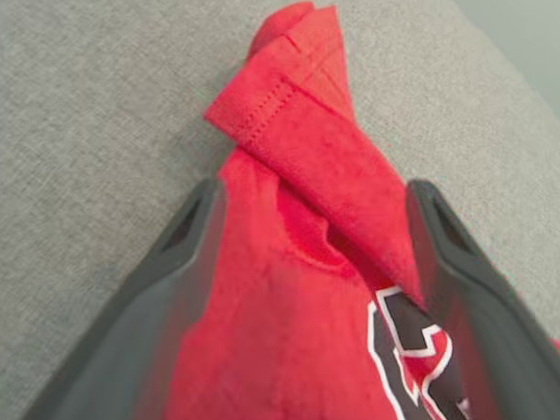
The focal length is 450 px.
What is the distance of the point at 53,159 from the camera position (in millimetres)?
143

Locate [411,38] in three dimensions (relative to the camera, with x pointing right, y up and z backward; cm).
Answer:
(8.0, 10.3, -25.6)

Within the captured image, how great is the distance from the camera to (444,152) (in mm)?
238

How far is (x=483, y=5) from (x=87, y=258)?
25.58 inches

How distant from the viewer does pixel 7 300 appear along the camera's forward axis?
13.2 cm

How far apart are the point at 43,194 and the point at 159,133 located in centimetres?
4.2

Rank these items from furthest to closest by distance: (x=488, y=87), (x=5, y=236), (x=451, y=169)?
1. (x=488, y=87)
2. (x=451, y=169)
3. (x=5, y=236)

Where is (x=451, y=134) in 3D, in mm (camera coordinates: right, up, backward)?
(98, 43, -246)

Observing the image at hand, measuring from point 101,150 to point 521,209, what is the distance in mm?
236

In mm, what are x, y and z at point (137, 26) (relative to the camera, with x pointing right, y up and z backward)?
(-54, 70, -165)

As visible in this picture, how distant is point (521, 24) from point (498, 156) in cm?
45.5

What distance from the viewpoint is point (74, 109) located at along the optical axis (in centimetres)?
14.8

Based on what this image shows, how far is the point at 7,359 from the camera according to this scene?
0.428ft

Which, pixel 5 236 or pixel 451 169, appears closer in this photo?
pixel 5 236

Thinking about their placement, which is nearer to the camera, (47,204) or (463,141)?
(47,204)

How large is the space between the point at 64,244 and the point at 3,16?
79 mm

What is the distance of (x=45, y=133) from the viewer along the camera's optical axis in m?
0.143

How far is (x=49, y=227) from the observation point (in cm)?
13.9

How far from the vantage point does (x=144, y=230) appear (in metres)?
0.151

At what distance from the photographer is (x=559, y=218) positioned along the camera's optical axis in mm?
285

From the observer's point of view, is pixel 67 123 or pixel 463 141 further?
pixel 463 141

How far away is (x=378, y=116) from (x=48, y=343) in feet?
0.547

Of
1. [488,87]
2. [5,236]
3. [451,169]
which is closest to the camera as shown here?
[5,236]
